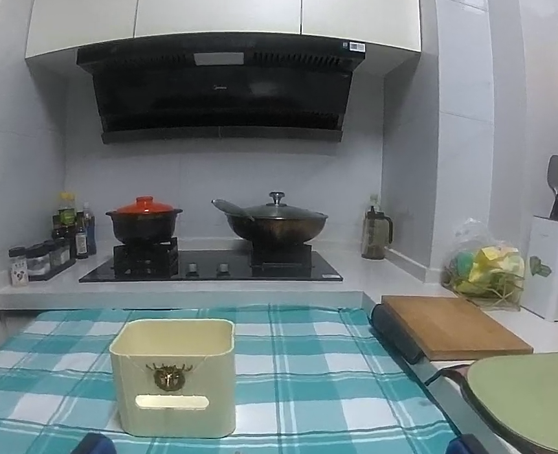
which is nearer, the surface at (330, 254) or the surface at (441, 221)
The surface at (441, 221)

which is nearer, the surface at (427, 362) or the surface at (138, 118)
The surface at (427, 362)

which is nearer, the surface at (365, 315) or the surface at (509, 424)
The surface at (509, 424)

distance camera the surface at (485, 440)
38.6 cm

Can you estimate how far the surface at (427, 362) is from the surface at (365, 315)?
36.9 cm

